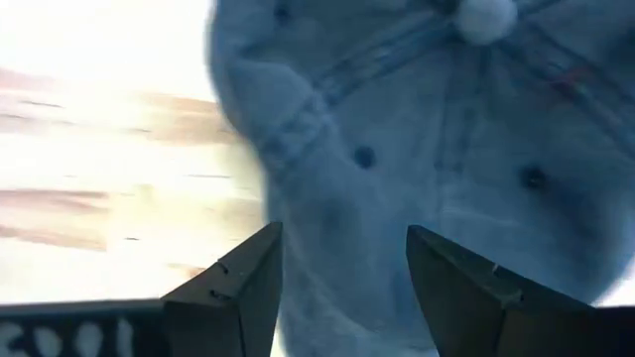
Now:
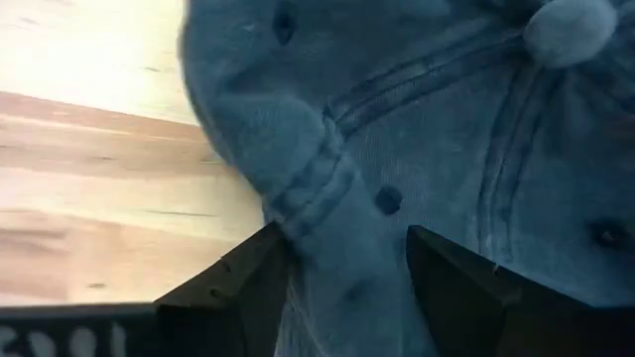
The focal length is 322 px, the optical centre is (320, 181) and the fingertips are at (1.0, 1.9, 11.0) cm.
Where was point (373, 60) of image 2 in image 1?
[349, 45]
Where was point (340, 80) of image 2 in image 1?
[324, 59]
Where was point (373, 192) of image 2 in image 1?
[351, 150]
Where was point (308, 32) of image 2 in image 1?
[300, 23]
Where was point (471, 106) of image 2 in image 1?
[426, 80]
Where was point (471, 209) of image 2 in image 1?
[431, 164]
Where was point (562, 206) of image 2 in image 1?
[498, 159]
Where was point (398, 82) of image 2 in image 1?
[368, 62]
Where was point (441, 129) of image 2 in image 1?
[404, 99]
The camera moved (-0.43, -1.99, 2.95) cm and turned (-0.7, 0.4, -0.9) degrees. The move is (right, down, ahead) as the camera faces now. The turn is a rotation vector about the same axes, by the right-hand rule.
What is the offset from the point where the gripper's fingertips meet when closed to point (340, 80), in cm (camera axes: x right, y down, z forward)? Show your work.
Same point in image 1: (324, 59)
Lens distortion: small
With the camera's turn undone = (324, 59) rotated by (0.7, -0.4, 0.9) degrees = (324, 55)
Shift in y = 55 - 80 = -25 px
Pixels from centre = 55 - 181 = -126 px
Depth = (focal length × move down - pixels from centre × move ahead) / shift = (322 × (-1.99) - (-126) × 2.95) / (-25) = (-640.78 - (-371.7)) / (-25) = -269.08 / (-25) = 10.8 cm
Right of the camera = (x - centre x) × depth / focal length = (340 - 320) × 10.8 / 322 = 0.7 cm
Down from the camera = (y - centre y) × depth / focal length = (80 - 181) × 10.8 / 322 = -3.4 cm
From the fingertips = (right, down, depth) - fingertips = (0.7, -3.4, 10.8) - (1.0, 1.9, 11.0) = (-0.3, -5.3, -0.2) cm
If I closed now, would that point be between the fingertips? no
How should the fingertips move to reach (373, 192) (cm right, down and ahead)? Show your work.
Same point in image 1: (351, 150)
Lens distortion: small
With the camera's turn undone = (351, 150) rotated by (0.7, -0.4, 0.9) degrees = (349, 147)
Shift in y = 147 - 192 = -45 px
Pixels from centre = 147 - 181 = -34 px
Depth = (focal length × move down - pixels from centre × move ahead) / shift = (322 × (-1.99) - (-34) × 2.95) / (-45) = (-640.78 - (-100.3)) / (-45) = -540.48 / (-45) = 12.0 cm
Right of the camera = (x - centre x) × depth / focal length = (373 - 320) × 12.0 / 322 = 2.0 cm
Down from the camera = (y - centre y) × depth / focal length = (192 - 181) × 12.0 / 322 = 0.4 cm
From the fingertips = (right, down, depth) - fingertips = (2.0, 0.4, 12.0) - (1.0, 1.9, 11.0) = (1.0, -1.5, 1.0) cm
If I closed now, would that point be between the fingertips? maybe
